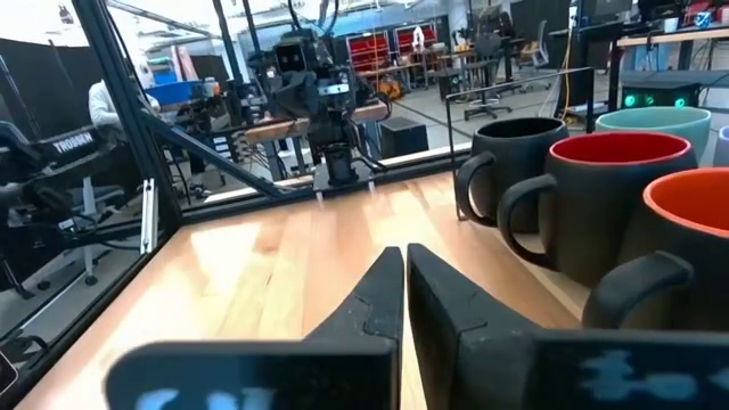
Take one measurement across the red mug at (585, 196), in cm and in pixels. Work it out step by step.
Physical size ≈ 14.6 cm
Endpoints: (532, 262), (640, 131)
Size in pixels = √((640 − 532)² + (262 − 131)²) = 170 px
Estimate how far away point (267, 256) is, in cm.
55.3
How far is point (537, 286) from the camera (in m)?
0.375
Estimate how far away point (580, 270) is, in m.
0.316
